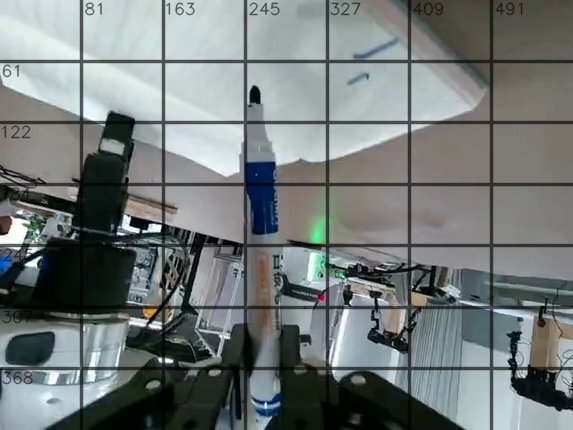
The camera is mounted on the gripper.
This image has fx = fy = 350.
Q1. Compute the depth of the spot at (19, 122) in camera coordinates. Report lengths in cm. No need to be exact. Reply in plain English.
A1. Looks like 40cm.

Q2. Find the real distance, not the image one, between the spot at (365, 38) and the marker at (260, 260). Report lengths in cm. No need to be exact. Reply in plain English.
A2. Best guess: 9cm.

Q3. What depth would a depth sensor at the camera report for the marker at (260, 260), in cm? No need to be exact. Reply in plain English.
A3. Depth: 13cm.

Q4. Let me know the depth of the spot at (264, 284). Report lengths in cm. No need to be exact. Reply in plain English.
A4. Its depth is about 13cm.

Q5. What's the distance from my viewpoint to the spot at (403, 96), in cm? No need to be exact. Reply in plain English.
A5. It's roughly 16cm from the lens.

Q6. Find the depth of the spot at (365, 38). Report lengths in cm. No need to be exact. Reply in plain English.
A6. 13cm from the camera.

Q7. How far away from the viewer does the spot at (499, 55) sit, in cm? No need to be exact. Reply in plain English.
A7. 14cm or so.

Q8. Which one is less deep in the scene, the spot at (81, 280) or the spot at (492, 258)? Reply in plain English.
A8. The spot at (81, 280) sits closer.

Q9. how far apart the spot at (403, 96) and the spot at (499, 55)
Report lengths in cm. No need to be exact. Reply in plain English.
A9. I'd say 4cm.

